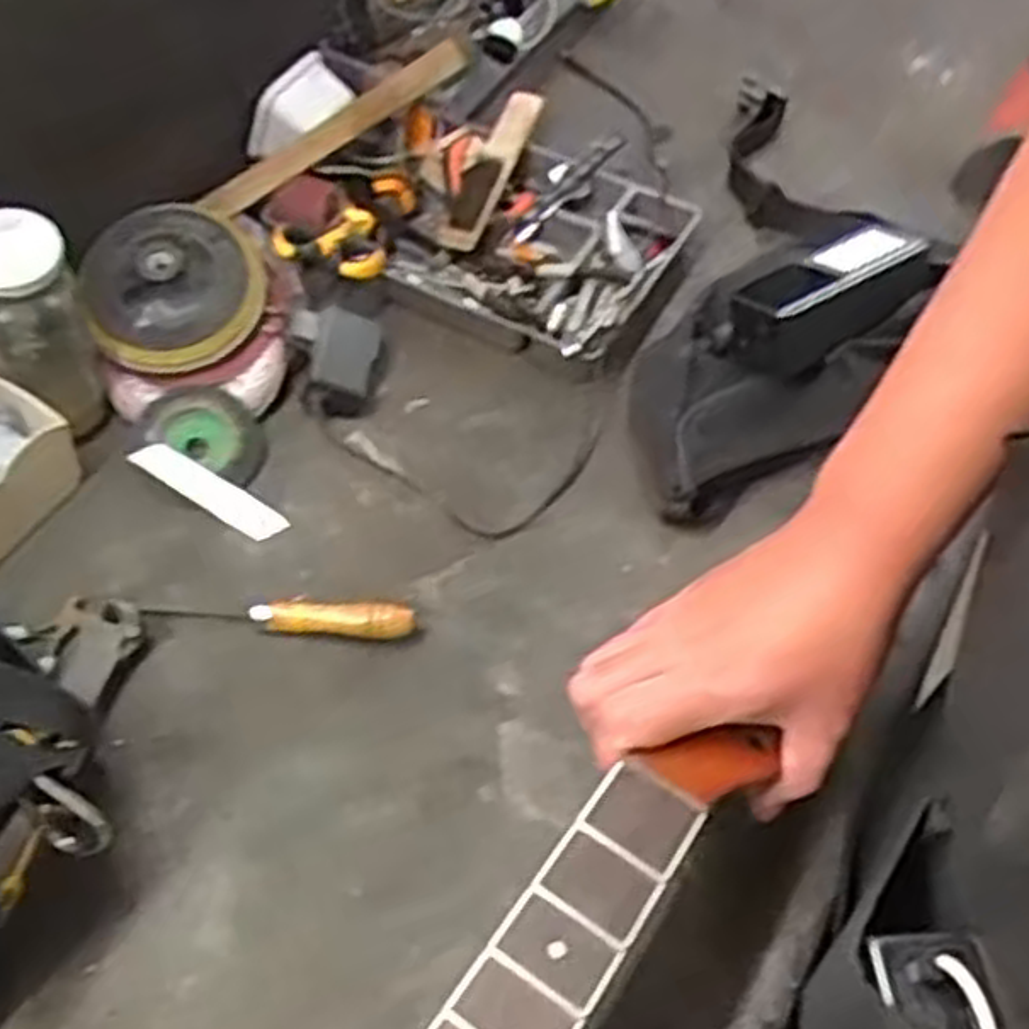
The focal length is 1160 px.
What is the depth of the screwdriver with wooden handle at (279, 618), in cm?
67.0
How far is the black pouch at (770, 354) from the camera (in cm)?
75.6
